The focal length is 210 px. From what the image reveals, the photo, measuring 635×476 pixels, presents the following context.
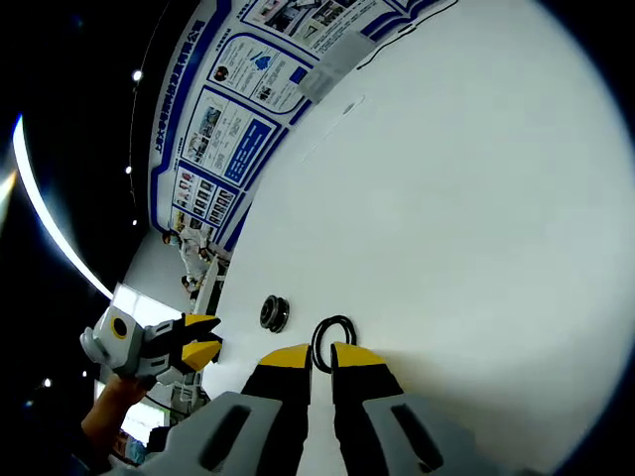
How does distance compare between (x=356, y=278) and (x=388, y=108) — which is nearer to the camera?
(x=356, y=278)

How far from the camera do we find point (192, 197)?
2942mm

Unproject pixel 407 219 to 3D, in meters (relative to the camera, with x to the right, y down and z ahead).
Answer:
(0.062, -0.019, 0.144)

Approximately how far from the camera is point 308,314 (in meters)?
0.196

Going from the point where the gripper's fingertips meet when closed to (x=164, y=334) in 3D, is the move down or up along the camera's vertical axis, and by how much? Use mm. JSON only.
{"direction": "down", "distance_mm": 49}

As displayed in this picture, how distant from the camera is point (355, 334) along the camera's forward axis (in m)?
0.137

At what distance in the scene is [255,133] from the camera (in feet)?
6.906

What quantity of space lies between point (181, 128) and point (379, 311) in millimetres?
2966

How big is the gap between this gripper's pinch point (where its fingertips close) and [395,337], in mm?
43

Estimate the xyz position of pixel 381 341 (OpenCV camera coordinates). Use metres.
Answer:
(0.037, 0.060, 0.118)

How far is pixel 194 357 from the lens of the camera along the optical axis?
0.167 metres

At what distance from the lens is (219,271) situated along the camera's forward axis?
2087mm

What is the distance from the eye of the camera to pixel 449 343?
3.24 inches

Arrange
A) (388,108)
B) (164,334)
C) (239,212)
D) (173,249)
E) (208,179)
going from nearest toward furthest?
1. (164,334)
2. (388,108)
3. (208,179)
4. (239,212)
5. (173,249)

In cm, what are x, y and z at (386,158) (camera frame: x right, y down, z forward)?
(6.7, -9.0, 19.8)

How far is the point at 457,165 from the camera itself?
0.119 m

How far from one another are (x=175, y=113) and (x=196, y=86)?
0.499m

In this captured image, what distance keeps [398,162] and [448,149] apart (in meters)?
0.056

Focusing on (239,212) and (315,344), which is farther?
(239,212)

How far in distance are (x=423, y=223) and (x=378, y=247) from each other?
0.133 ft

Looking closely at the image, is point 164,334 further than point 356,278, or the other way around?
point 164,334

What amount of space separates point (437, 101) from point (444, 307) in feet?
0.672

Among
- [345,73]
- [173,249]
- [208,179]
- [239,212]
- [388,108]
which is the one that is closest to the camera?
[388,108]

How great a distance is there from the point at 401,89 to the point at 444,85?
9.7cm

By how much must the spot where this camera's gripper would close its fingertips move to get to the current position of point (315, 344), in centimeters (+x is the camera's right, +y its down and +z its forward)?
(-0.9, 2.1, 3.6)

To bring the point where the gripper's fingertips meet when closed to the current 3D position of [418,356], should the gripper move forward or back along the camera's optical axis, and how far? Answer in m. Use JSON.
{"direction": "back", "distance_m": 0.032}

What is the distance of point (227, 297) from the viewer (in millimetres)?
572
